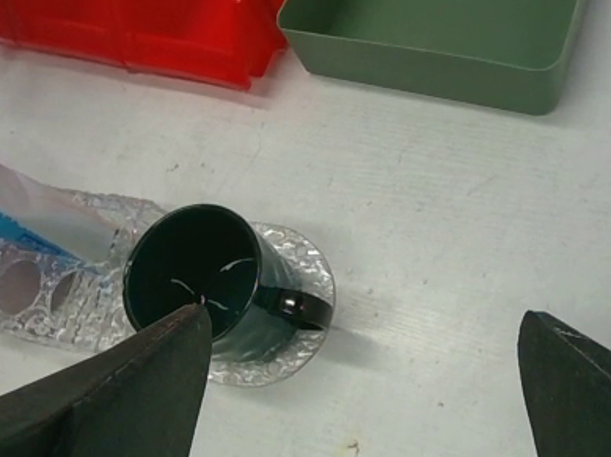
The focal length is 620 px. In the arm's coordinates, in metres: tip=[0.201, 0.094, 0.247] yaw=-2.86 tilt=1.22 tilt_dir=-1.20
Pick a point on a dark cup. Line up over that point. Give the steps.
Dark cup: at (200, 255)
Going straight down, the gripper lands at: (468, 409)
Gap right in the image ~ -0.166 m
Gap up in the image ~ 0.099 m
Image right, in the arm's axes = (cos(yaw), sin(yaw)) = (cos(-2.86), sin(-2.86)) = (-0.961, -0.278)
Image up, in the arm's axes = (-sin(yaw), cos(yaw)) = (0.278, -0.961)
Move = gap right * image right + gap up * image up = -0.166 * (-0.961, -0.278) + 0.099 * (0.278, -0.961) = (0.187, -0.049) m
Target = tip + move = (0.201, 0.094) + (0.187, -0.049) = (0.388, 0.045) m
Distance to move = sqrt(0.187**2 + (-0.049)**2) = 0.193 m
Lined up before moving (within 0.02 m)? 0.193 >= 0.02, so no
